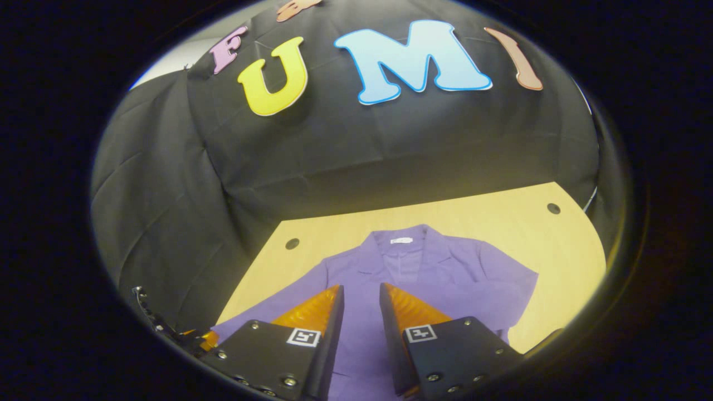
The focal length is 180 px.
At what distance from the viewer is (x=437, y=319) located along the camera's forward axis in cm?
8.1

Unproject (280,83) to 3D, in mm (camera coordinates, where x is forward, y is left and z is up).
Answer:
(385, 234, 420)

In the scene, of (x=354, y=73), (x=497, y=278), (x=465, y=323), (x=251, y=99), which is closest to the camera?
(x=465, y=323)

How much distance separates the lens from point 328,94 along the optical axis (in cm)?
39.9

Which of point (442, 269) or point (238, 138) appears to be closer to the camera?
point (442, 269)

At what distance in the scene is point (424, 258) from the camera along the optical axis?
35.2 cm

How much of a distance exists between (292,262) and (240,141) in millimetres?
540

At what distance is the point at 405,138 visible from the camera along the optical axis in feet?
1.42

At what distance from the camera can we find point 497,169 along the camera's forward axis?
42.4 centimetres

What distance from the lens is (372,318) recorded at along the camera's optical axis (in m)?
0.24

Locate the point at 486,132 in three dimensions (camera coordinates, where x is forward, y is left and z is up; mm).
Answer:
(363, -359, 228)

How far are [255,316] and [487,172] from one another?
76.9 cm

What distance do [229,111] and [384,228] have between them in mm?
742

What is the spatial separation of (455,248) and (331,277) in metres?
0.29

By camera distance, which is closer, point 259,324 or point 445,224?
point 259,324

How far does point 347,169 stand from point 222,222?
2.436ft

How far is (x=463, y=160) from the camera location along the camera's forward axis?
0.43m

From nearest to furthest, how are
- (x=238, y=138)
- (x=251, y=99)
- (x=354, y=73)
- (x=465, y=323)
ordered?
(x=465, y=323), (x=354, y=73), (x=251, y=99), (x=238, y=138)

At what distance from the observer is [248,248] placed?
0.90m

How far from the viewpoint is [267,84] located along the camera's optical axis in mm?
387

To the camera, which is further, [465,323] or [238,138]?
[238,138]

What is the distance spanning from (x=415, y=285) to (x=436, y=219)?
24.2 centimetres

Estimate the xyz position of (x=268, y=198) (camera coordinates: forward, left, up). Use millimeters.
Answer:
(695, 377, 31)
